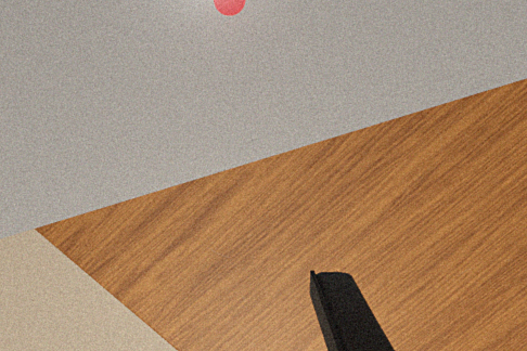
The axial distance from the jaws to the spot at pixel (255, 287) is 353 mm.
Along where the gripper points, the separation between its tips and the spot at pixel (294, 69) is 353 mm.
Measured left/right from the fingertips, the spot at pixel (255, 287) sits 56 mm to the right.
I need to move sideways to line up with the spot at pixel (294, 69), and the move is 78 mm to the right.
